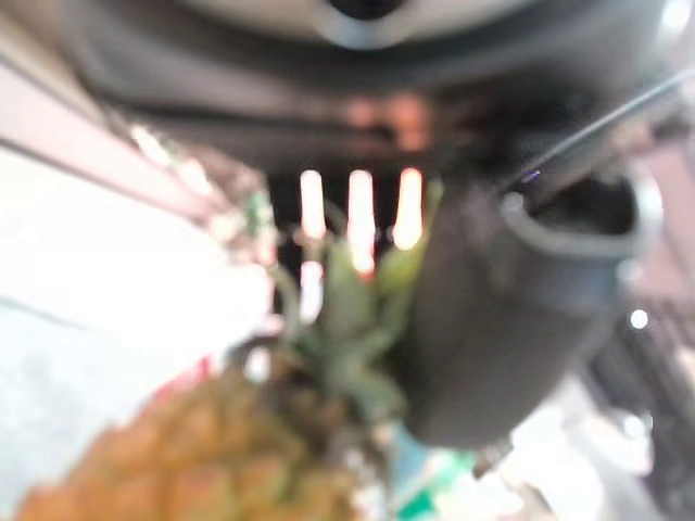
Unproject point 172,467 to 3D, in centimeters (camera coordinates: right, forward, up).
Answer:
(-3.9, 6.7, -4.0)

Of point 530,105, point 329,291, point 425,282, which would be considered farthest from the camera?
point 329,291

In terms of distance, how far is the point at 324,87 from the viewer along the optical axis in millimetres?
48

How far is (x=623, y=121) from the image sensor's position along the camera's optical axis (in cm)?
4.8

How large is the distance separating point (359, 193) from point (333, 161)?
0.04 metres

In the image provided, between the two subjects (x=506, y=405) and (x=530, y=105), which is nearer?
(x=530, y=105)

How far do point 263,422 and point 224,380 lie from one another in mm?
16

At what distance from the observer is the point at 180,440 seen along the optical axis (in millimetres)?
72

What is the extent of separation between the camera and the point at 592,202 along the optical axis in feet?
0.17

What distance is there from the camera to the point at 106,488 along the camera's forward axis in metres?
0.07

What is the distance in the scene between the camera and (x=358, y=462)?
8.1 centimetres

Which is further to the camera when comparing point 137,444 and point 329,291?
point 329,291

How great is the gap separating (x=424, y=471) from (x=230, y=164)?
0.10 m

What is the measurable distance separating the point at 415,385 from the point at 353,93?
0.06 m

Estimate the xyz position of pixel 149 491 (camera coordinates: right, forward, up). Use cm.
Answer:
(-4.2, 6.4, -4.3)

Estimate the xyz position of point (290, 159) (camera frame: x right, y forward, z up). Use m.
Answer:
(-0.015, 0.068, 0.023)

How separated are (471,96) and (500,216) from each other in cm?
1.8

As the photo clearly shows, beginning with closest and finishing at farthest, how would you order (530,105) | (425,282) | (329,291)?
(530,105) < (425,282) < (329,291)

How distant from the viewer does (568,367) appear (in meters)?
0.06

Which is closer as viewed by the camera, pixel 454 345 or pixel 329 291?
pixel 454 345

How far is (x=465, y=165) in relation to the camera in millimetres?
60

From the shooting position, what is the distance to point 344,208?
0.11m

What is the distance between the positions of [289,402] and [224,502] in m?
0.02
